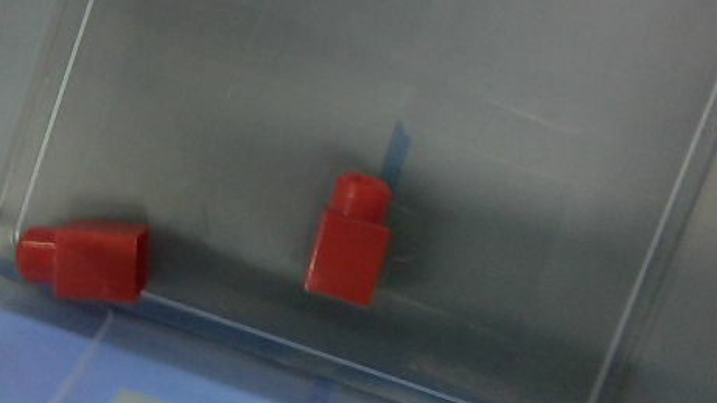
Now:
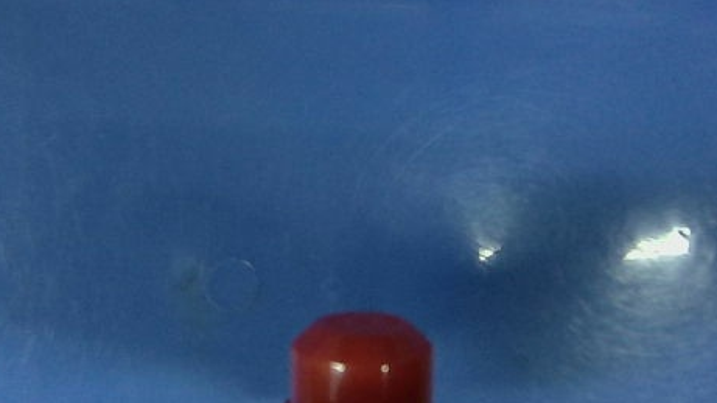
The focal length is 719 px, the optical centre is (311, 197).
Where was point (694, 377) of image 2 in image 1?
out of view
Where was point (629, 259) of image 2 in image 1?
out of view
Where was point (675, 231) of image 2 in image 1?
out of view
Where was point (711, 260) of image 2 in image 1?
out of view
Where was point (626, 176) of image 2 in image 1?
out of view
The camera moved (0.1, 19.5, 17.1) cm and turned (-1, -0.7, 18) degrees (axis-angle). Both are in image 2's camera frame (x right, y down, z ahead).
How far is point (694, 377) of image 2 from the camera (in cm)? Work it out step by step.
Match in image 1: out of view, so can't triangulate
Depth ≈ 22.4 cm
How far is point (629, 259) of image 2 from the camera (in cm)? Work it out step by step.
Match in image 1: out of view, so can't triangulate
Depth ≈ 21.9 cm
